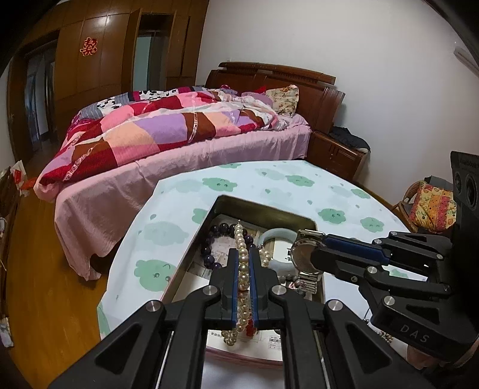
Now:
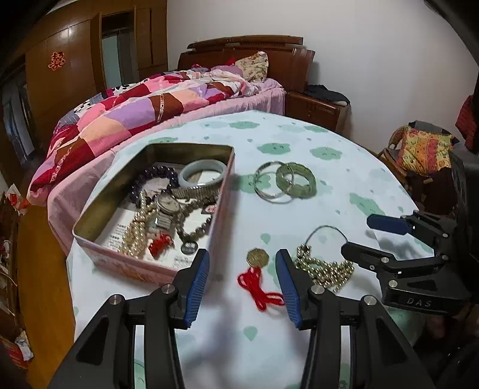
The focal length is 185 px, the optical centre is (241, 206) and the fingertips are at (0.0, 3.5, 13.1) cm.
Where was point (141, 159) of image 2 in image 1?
[212, 212]
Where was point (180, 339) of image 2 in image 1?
out of view
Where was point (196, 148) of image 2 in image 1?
[271, 211]
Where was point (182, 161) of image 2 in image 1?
[247, 217]
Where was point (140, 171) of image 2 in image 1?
[209, 226]
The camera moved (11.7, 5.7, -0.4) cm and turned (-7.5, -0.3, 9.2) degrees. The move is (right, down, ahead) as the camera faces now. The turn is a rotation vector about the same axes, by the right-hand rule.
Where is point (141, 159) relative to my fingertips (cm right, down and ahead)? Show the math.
Same point in image 1: (212, 212)
Lens distortion: too large to triangulate
Depth by eye ≈ 25.1 cm
Right of the camera ≈ -15.6 cm
Down from the camera ≈ -7.4 cm
Offset = (right, down, depth) − fingertips = (-15.6, -7.4, 25.1) − (0.0, 3.5, 13.1) = (-15.6, -10.9, 12.0) cm
If I closed now, would that point be between the fingertips? no
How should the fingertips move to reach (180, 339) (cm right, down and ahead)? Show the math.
Same point in image 1: out of view, so can't triangulate
Depth by eye ≈ 11.6 cm
Right of the camera ≈ -5.1 cm
Down from the camera ≈ 11.0 cm
Offset = (right, down, depth) − fingertips = (-5.1, 11.0, 11.6) − (0.0, 3.5, 13.1) = (-5.1, 7.5, -1.5) cm
If I closed now, would that point be between the fingertips? no
